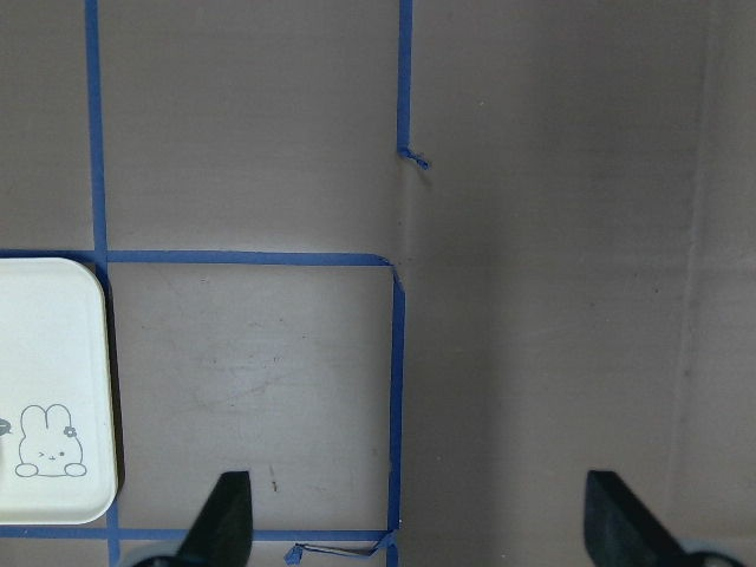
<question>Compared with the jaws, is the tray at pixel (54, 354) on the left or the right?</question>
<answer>left</answer>
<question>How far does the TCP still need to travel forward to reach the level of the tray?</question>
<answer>282 mm</answer>
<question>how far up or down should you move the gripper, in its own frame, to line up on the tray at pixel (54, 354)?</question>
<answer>31 mm down</answer>
